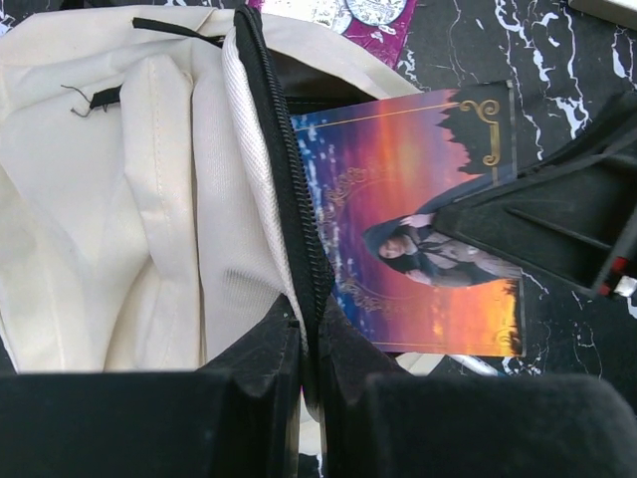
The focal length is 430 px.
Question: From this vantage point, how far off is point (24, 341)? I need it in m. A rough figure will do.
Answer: 0.33m, roughly.

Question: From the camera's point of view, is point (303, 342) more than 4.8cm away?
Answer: Yep

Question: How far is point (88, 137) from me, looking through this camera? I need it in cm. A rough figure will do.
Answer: 31cm, roughly.

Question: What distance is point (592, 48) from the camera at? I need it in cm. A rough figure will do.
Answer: About 38cm.

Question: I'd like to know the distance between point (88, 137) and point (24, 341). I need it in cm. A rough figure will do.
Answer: approx 17cm

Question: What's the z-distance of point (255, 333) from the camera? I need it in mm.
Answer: Roughly 98mm from the viewpoint.

